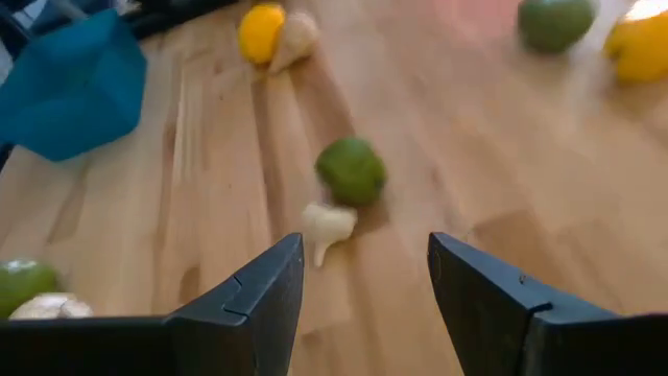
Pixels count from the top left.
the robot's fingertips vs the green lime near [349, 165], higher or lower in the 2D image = lower
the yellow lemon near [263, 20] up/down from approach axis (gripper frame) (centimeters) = up 9.8
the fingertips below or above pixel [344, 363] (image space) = above
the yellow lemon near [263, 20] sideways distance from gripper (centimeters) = left 9.4
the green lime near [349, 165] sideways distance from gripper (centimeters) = left 0.6
